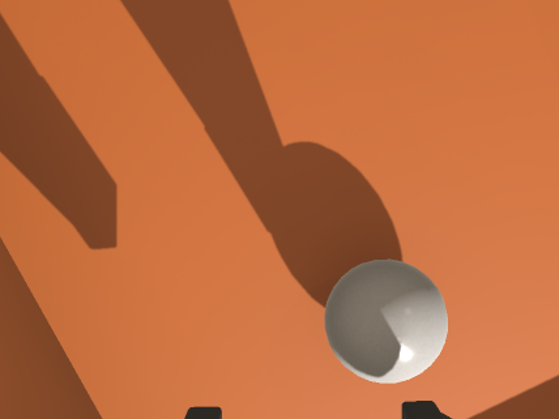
The estimated depth of the surface at 404,385 from the camera is 179 mm.
The estimated depth of the bin at 267,148 from the camera is 169 mm.
The estimated depth of the ball at 385,321 from the camera is 145 mm.
The estimated depth of the surface at 294,248 from the camera is 173 mm.
The estimated depth of the surface at 327,169 from the camera is 170 mm.
The estimated depth of the surface at 145,119 from the camera is 167 mm.
